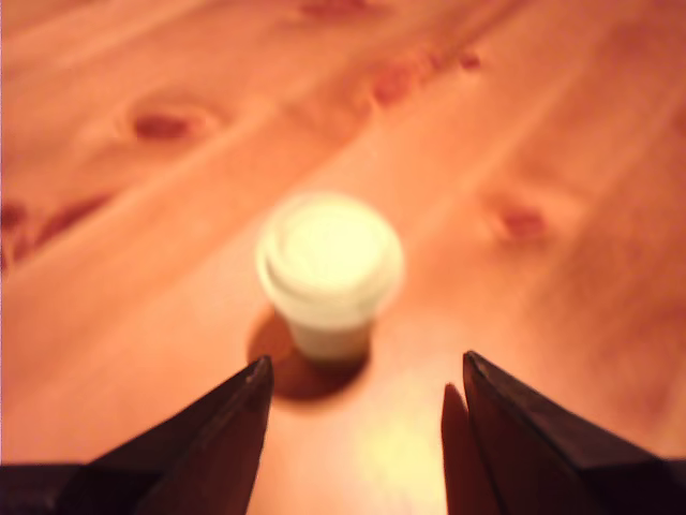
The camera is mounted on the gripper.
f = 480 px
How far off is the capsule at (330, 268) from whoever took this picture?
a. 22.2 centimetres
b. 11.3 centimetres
b
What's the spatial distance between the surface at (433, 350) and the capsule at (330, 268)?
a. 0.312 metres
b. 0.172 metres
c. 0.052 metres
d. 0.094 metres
c
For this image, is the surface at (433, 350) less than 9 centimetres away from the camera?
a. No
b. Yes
a
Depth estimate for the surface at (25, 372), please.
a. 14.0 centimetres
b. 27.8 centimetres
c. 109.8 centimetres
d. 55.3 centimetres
a
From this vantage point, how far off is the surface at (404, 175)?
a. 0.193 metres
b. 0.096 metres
a
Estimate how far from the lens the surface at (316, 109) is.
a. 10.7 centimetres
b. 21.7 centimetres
b
